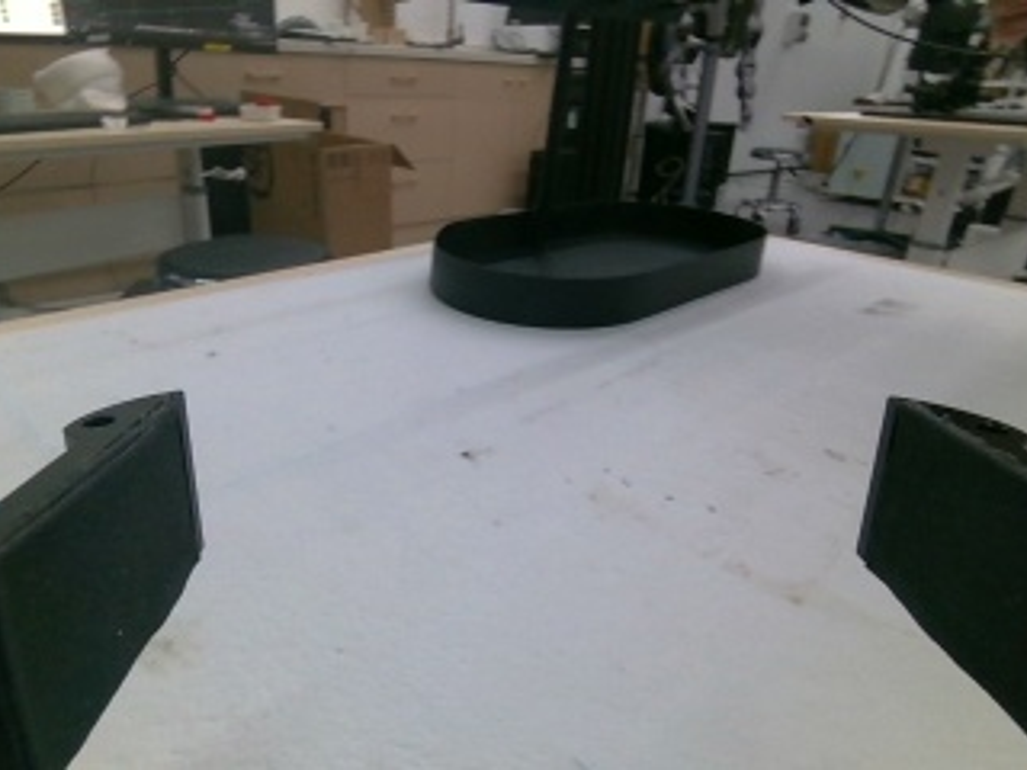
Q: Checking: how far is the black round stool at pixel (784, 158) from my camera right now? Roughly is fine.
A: 159 inches
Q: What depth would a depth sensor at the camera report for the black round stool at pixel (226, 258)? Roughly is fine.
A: 49 inches
